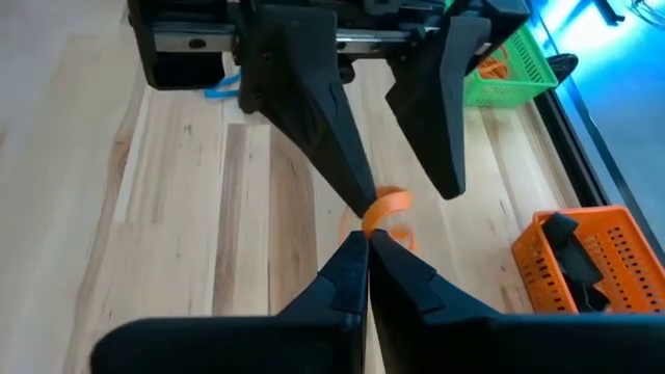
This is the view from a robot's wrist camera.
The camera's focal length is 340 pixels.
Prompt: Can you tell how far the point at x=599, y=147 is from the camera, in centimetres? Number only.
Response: 176.5

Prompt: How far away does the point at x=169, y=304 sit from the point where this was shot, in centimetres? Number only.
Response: 26.5

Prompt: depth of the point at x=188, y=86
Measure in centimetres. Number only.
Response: 15.2

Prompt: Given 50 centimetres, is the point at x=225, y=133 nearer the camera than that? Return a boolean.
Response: True

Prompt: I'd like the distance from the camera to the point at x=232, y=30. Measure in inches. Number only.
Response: 5.0

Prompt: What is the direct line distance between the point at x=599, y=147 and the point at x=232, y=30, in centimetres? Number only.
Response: 216.9

